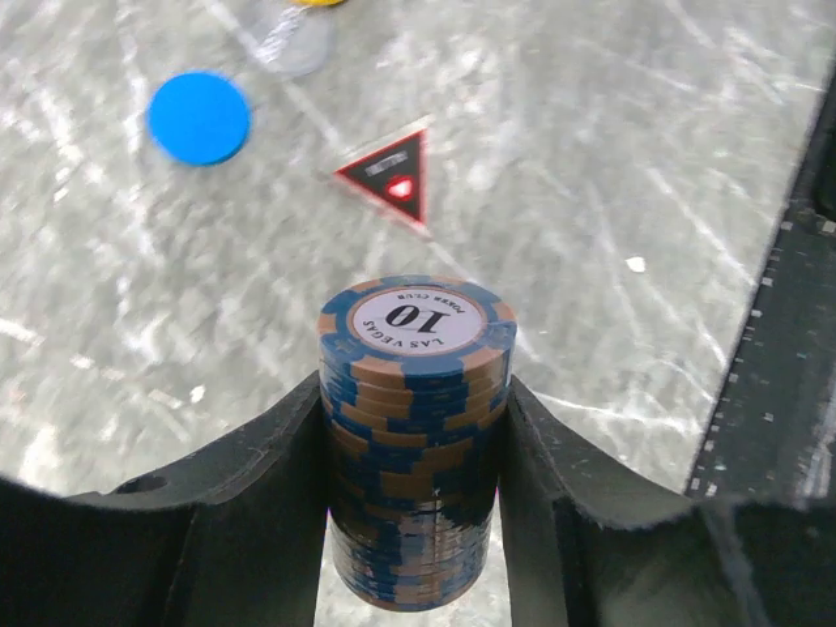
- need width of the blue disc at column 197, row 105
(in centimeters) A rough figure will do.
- about 5 centimeters
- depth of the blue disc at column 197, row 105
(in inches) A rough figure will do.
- about 11 inches
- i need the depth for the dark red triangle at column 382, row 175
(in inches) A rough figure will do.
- about 12 inches
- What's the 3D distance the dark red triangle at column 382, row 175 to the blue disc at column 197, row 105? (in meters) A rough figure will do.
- about 0.10 meters
